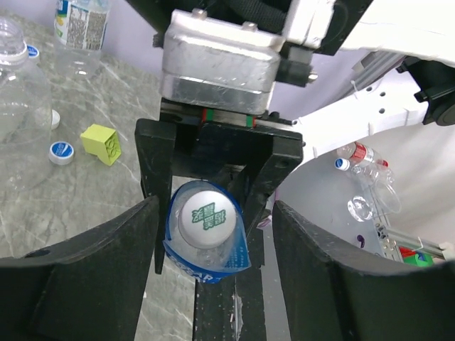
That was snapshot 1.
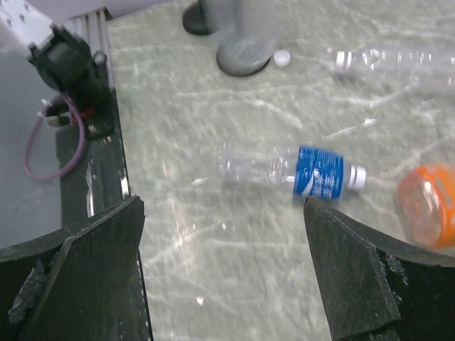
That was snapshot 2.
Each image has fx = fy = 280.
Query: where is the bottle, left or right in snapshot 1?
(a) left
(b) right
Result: a
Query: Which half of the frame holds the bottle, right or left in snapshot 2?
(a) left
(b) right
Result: b
